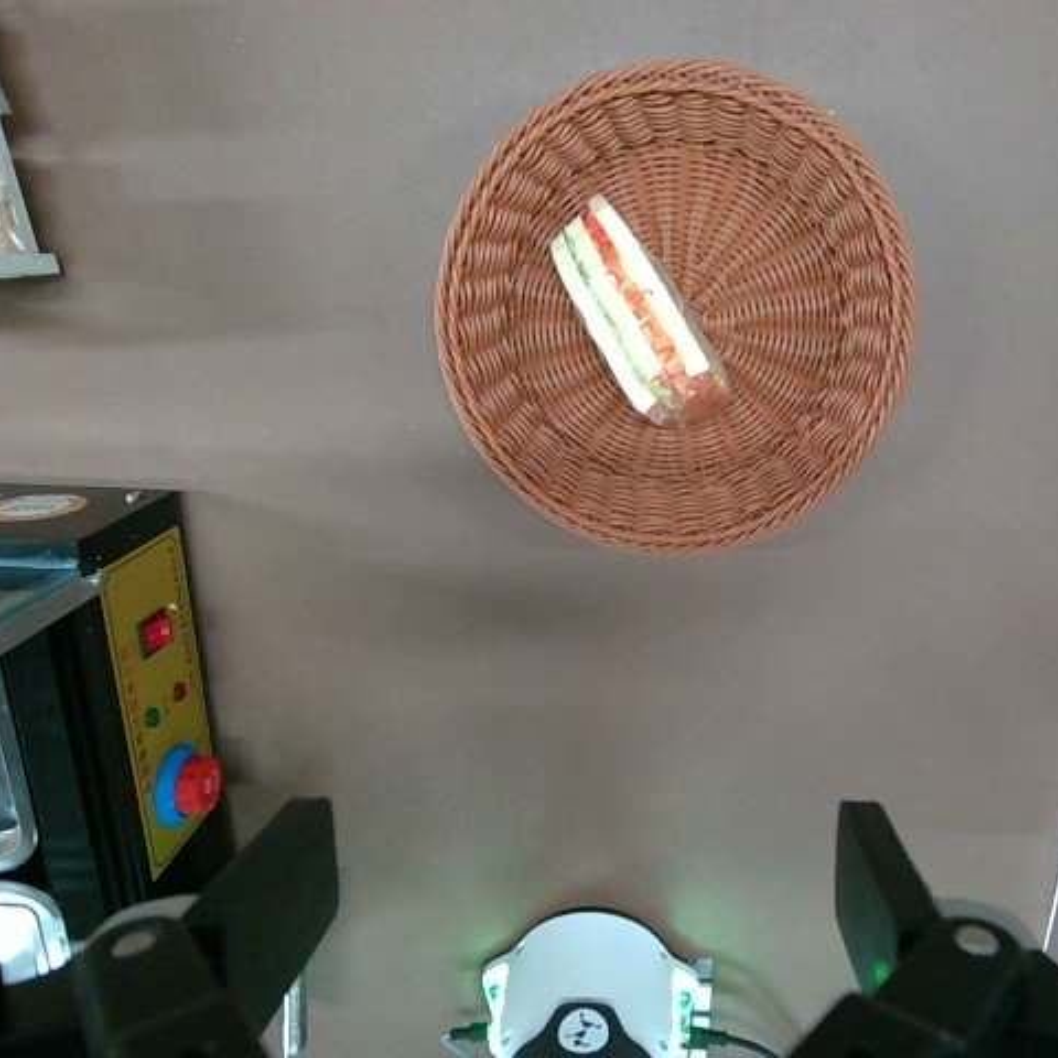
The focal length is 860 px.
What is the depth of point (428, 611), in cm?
64.2
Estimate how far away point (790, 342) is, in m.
0.56
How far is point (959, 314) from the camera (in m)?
0.57
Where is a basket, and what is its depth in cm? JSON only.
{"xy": [770, 219], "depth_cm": 53.9}
